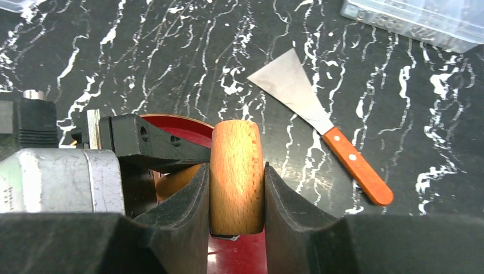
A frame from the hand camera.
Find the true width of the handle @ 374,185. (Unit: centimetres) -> 2.5 cm
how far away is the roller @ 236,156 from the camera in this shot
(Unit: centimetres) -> 12.9 cm
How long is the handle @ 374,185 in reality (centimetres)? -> 11.4 cm
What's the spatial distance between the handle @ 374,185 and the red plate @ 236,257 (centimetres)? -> 19.0 cm
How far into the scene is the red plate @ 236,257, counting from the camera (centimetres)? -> 29.4 cm
